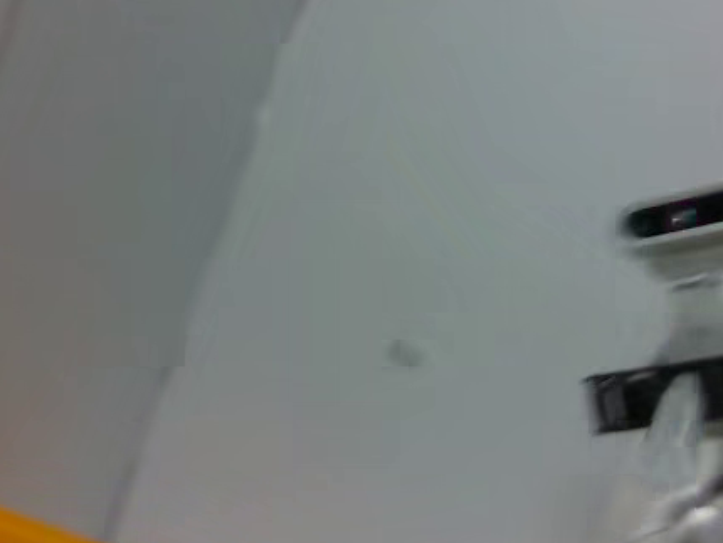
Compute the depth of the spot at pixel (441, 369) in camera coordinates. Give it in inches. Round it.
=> 35 in
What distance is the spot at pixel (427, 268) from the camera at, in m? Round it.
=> 0.90 m
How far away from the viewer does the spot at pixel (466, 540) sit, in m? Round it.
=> 0.89 m
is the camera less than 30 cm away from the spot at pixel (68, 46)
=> no
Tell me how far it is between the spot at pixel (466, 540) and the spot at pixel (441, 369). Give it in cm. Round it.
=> 14 cm
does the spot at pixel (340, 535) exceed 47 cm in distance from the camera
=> yes
